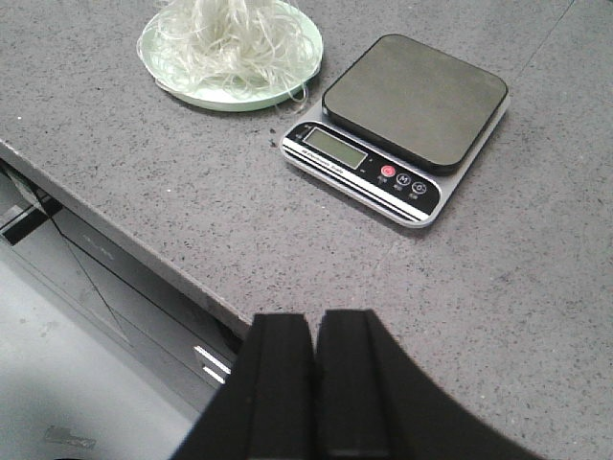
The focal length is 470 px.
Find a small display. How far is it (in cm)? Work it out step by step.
Position in the image: (330, 147)
Opposite edges: (309, 133), (362, 162)
Size in pixels = √((362 - 309)² + (162 - 133)²) = 60 px
Actual size ≈ 5.4 cm
Depth = focal length × actual size / size in pixels = 470 × 5.4 / 60 = 42.3 cm
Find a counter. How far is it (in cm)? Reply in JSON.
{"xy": [536, 316], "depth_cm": 35.1}
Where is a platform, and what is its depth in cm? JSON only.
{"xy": [415, 99], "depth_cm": 42.7}
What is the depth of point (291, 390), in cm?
8.1
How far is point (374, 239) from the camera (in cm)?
38.0
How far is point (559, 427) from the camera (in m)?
0.31
